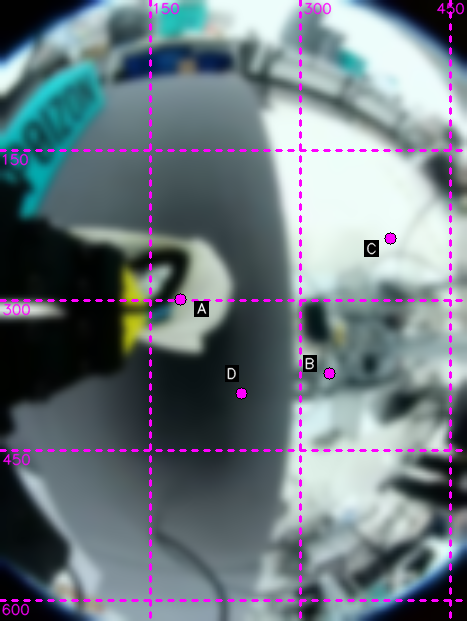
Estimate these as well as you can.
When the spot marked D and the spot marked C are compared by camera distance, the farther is the spot marked C.
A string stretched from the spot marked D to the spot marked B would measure eighty-four centimetres.
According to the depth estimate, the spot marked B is ninety centimetres from the camera.
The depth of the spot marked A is twelve centimetres.
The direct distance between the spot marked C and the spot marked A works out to one hundred eighty-two centimetres.
